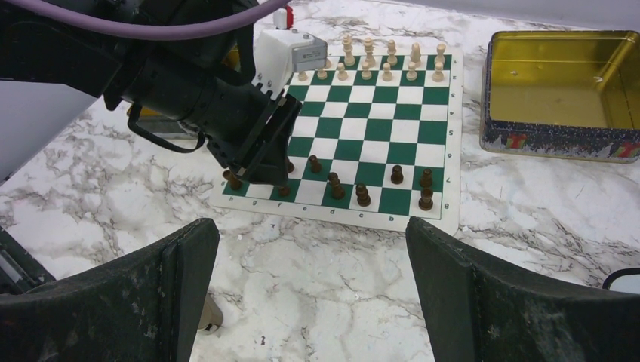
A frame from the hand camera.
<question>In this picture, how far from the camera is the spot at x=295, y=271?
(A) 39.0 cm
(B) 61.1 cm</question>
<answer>A</answer>
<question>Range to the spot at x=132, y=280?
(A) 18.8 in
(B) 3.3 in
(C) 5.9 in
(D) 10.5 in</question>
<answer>B</answer>
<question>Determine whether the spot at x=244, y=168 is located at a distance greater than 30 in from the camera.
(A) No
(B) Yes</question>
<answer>A</answer>
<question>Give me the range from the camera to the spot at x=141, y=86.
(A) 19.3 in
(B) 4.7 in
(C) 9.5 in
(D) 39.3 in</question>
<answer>C</answer>
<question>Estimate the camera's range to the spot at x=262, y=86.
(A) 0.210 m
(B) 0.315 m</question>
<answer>B</answer>
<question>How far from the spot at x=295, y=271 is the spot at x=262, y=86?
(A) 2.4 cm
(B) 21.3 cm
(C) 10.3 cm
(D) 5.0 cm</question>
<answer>B</answer>
